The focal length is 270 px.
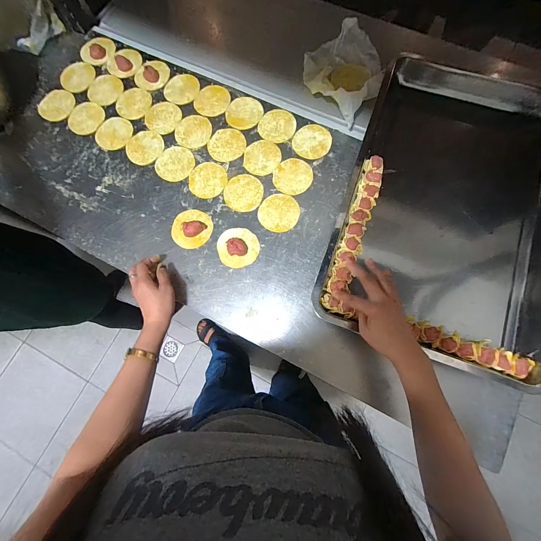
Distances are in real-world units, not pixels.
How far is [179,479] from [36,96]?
2.793 feet

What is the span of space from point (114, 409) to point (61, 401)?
1.35 m

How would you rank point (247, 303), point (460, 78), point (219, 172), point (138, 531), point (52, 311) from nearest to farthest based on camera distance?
point (138, 531) < point (247, 303) < point (219, 172) < point (460, 78) < point (52, 311)

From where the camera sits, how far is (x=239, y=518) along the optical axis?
0.17 metres

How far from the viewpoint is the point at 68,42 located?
0.66 metres

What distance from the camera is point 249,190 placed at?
56.3 centimetres

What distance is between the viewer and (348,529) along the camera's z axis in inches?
6.86

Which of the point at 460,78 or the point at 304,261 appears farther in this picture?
the point at 460,78

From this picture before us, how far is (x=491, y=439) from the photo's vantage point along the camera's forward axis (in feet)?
1.46

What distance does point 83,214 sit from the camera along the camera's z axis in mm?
562

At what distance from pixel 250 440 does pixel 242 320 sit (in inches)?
11.01

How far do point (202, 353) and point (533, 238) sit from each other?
122.9 centimetres

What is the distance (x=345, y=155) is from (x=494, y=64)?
46.2 cm

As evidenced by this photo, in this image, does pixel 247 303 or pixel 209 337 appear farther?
pixel 209 337

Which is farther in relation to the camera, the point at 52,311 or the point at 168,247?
the point at 52,311

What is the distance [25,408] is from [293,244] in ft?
5.42

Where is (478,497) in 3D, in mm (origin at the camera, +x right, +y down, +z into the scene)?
(233, 254, 300)

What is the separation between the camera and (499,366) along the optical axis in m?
0.44

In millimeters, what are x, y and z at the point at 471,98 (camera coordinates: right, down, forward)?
(537, -459, 717)

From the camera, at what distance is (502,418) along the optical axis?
45.0cm

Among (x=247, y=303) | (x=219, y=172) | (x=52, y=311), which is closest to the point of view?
(x=247, y=303)

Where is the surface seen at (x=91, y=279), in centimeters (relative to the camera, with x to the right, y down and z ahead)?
(-59.0, 3.0, 88.4)

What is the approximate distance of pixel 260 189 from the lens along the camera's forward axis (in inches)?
22.19
